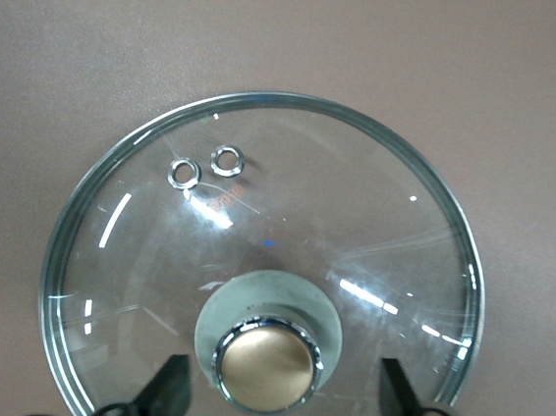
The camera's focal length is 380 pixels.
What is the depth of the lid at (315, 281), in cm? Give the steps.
Actual size ≈ 24.6 cm
Endpoints: (42, 281), (481, 281)
Size in the image = 481 − 42 = 439 px
Distance = focal length × actual size ÷ size in the image = 380 × 24.6 ÷ 439 = 21.3 cm
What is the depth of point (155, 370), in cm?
21.7
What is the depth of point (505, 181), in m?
0.21
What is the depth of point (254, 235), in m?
0.21
